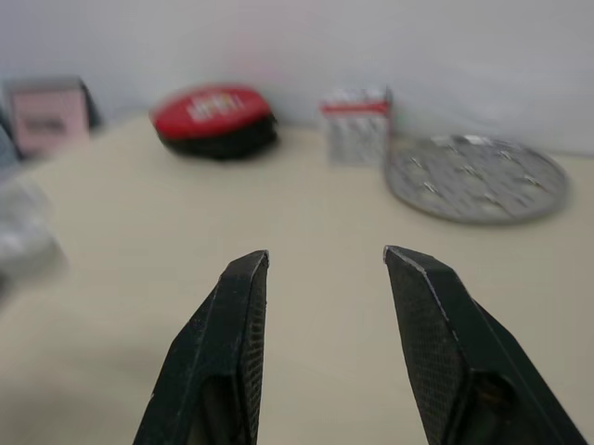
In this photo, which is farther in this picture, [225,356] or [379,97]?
[379,97]

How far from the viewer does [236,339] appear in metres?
0.062

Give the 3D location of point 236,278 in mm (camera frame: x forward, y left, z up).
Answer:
(77, 13, -12)

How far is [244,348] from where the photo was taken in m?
0.063

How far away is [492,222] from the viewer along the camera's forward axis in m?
0.385

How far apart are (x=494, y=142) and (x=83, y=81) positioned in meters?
0.937

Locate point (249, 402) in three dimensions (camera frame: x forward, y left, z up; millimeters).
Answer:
(63, 9, -32)

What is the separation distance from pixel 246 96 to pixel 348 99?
0.197 m

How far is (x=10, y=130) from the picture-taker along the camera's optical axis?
1.012 meters

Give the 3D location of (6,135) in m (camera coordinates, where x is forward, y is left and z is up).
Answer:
(1.073, 0.878, 0.262)

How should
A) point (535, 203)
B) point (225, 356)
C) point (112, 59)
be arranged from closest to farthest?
point (225, 356), point (535, 203), point (112, 59)

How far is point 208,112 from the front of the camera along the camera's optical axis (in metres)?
0.601

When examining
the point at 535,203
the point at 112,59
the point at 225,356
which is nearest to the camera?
the point at 225,356

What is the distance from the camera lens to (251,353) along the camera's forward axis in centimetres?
6.8

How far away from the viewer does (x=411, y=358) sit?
8.1 cm

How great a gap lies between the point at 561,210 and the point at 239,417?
44.5cm

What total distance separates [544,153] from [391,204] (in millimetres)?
240

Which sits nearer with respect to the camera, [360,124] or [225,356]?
[225,356]

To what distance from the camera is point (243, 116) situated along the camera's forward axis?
56.6 cm

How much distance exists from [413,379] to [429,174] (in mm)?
437

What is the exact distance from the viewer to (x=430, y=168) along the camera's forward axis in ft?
1.613

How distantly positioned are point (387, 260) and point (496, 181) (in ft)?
1.367

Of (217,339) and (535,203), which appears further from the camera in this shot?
(535,203)
